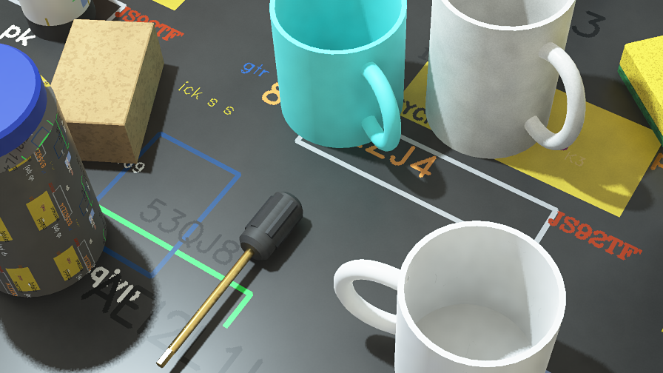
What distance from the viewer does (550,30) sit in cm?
52.8

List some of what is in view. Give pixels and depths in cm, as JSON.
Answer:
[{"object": "box", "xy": [108, 86], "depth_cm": 60.3}, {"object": "mug", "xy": [341, 79], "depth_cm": 56.7}]

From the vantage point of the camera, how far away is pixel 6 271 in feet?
1.75

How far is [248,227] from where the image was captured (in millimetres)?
563

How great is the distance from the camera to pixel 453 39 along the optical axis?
542mm

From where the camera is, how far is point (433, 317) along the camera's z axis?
54.2 centimetres

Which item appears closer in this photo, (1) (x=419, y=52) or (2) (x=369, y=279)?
(2) (x=369, y=279)

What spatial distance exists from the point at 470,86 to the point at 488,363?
0.605 feet

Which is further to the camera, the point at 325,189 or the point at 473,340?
the point at 325,189

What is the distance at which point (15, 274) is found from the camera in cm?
53.6

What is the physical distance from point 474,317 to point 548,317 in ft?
0.21

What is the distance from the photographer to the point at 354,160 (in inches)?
24.10

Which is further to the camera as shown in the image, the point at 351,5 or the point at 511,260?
the point at 351,5

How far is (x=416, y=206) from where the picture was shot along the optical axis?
1.937 feet

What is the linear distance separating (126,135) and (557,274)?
0.28 m

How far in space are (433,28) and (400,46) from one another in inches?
0.99

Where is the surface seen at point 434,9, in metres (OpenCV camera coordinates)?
(0.058, -0.100, 0.550)

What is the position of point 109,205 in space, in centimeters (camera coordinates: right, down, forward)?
(-13.6, 1.2, 59.9)
